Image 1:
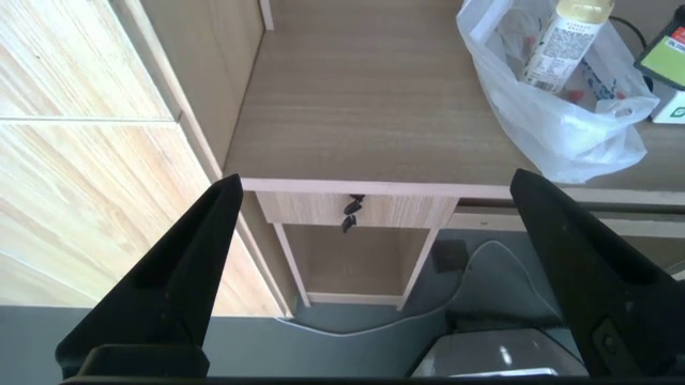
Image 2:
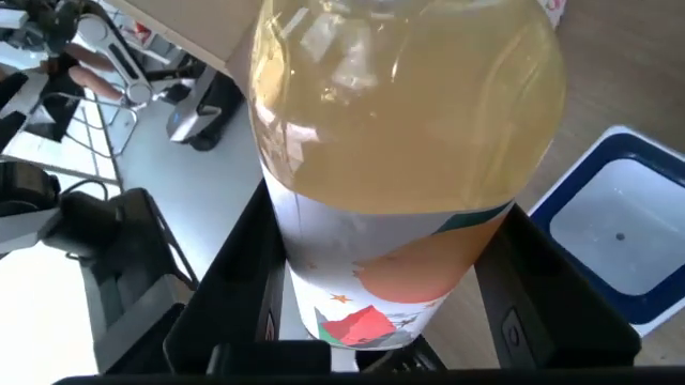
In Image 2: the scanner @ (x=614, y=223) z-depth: 194 millimeters.
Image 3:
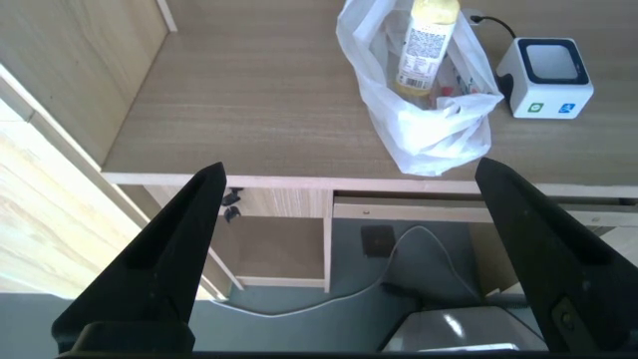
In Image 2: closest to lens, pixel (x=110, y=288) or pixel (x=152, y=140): Pixel (x=110, y=288).
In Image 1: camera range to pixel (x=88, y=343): 68 millimeters.
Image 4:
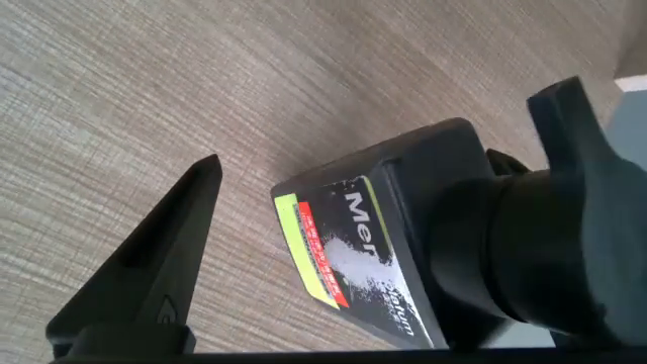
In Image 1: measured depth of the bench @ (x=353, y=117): 481 millimeters.
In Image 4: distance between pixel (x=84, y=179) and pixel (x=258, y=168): 75 millimeters.
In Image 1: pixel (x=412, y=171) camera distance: 433 millimeters.
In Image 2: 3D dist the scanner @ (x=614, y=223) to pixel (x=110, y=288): 551 millimeters.
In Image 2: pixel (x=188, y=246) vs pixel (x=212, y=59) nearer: Pixel (x=212, y=59).
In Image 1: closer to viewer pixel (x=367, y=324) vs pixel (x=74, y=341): Pixel (x=74, y=341).
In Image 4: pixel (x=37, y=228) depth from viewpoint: 139 millimeters.
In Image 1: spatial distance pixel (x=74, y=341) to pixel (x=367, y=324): 965 millimeters.
